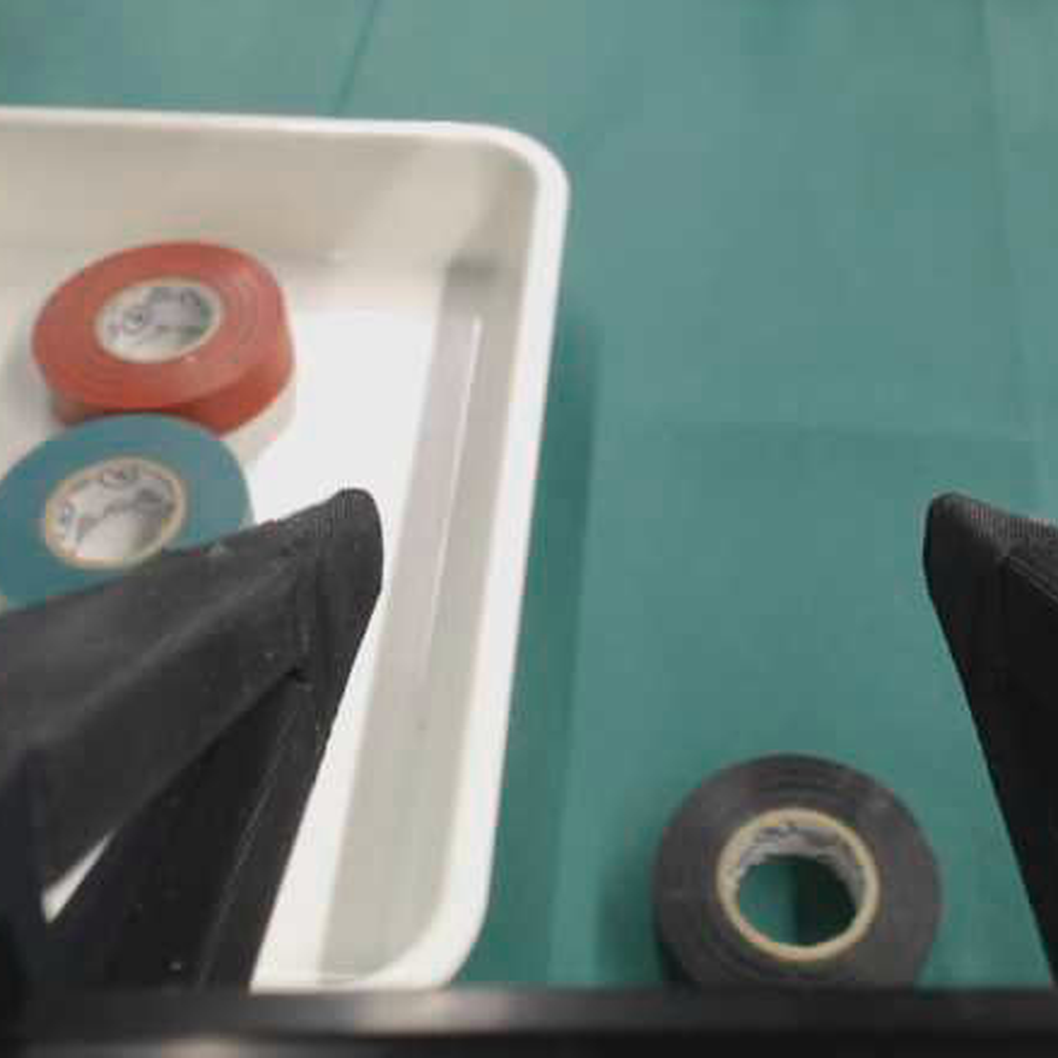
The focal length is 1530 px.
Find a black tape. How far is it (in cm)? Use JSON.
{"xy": [803, 806], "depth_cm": 37.2}
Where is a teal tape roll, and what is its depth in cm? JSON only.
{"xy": [124, 490], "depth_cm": 43.7}
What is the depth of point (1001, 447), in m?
0.47
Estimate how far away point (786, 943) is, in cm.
36.9
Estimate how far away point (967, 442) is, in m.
0.47
